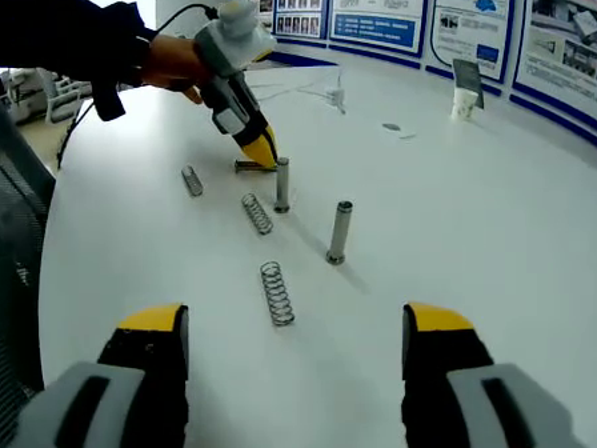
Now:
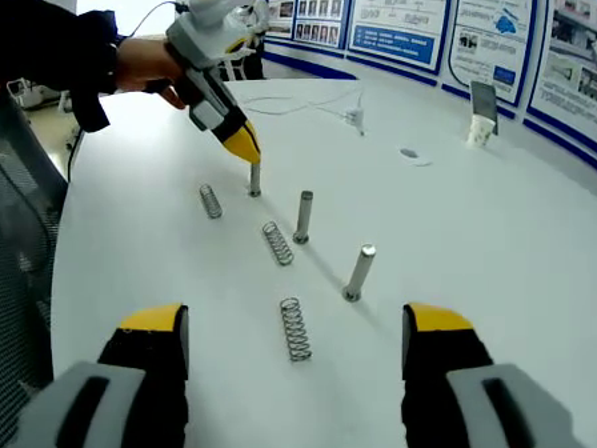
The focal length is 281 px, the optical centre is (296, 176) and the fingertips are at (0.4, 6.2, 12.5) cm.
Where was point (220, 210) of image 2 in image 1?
[202, 188]
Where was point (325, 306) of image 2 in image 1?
[308, 271]
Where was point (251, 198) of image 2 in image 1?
[231, 174]
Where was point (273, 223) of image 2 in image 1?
[252, 194]
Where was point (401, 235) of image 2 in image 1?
[386, 204]
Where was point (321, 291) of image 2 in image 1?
[303, 257]
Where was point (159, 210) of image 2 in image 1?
[143, 193]
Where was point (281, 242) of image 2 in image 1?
[261, 212]
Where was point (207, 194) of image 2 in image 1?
[189, 174]
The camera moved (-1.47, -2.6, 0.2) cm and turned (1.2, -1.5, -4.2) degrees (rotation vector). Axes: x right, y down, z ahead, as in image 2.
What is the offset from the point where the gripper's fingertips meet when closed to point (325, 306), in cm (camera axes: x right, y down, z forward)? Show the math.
Same point in image 1: (308, 271)
Lens distortion: too large to triangulate
Depth ≈ 21.8 cm
Right of the camera ≈ 2.4 cm
Down from the camera ≈ 10.9 cm
From the fingertips = (right, down, depth) - fingertips = (2.4, 10.9, 21.8) - (0.4, 6.2, 12.5) = (2.0, 4.7, 9.3) cm
Is that point where the fingertips would close? no
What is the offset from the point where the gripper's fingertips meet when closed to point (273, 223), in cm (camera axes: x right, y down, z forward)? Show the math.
Same point in image 1: (252, 194)
Lens distortion: small
Corrected for the turn = (252, 194) rotated by (-1.2, 1.5, 4.2) degrees = (258, 197)
Parallax in y = 197 - 223 = -26 px
Pixels from centre = 197 - 176 = 21 px
Depth = (focal length * move down - pixels from centre * move ahead) / parallax = (281 * (-2.6) - 21 * 0.2) / (-26) = (-730.6 - 4.2) / (-26) = -734.8 / (-26) = 28.3 cm
Right of the camera = (x - centre x) * depth / focal length = (273 - 296) * 28.3 / 281 = -2.3 cm
Down from the camera = (y - centre y) * depth / focal length = (223 - 176) * 28.3 / 281 = 4.7 cm
From the fingertips = (right, down, depth) - fingertips = (-2.3, 4.7, 28.3) - (0.4, 6.2, 12.5) = (-2.7, -1.5, 15.8) cm
Is that point where the fingertips would close? no
